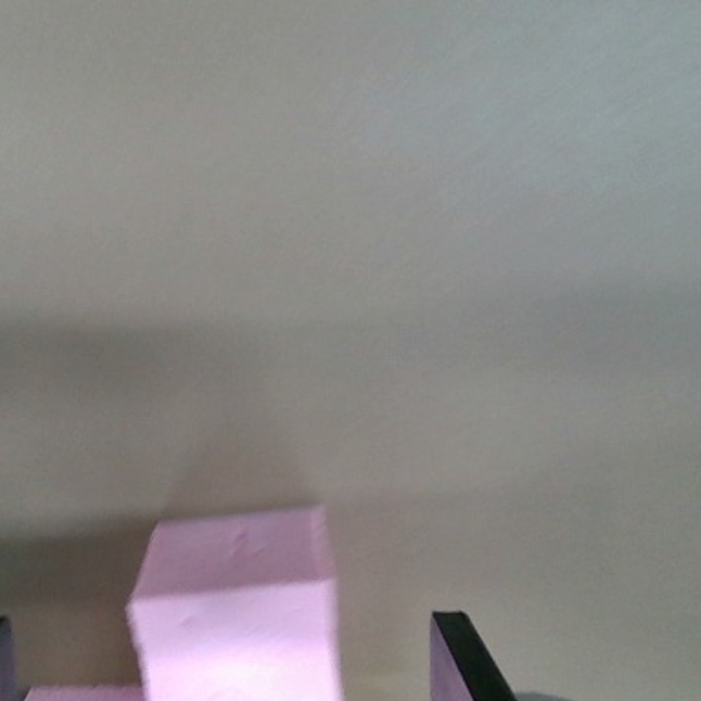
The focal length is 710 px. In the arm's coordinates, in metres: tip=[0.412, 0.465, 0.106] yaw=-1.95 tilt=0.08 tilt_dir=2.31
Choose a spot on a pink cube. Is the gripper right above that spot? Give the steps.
Pink cube: pixel (238, 632)
Where the gripper would land: (248, 472)
Gap right in the image ~ 0.000 m
Gap up in the image ~ -0.029 m
Image right, in the arm's axes = (cos(yaw), sin(yaw)) = (cos(-1.95), sin(-1.95)) = (-0.370, -0.929)
Image up, in the arm's axes = (-sin(yaw), cos(yaw)) = (0.929, -0.370)
Move = gap right * image right + gap up * image up = 0.000 * (-0.370, -0.929) + (-0.029) * (0.929, -0.370) = (-0.027, 0.011) m
New position = tip + move = (0.412, 0.465) + (-0.027, 0.011) = (0.385, 0.476) m
Distance to move = sqrt((-0.027)**2 + 0.011**2) = 0.029 m
Lined up (within 0.02 m)? 0.029 >= 0.02, so no
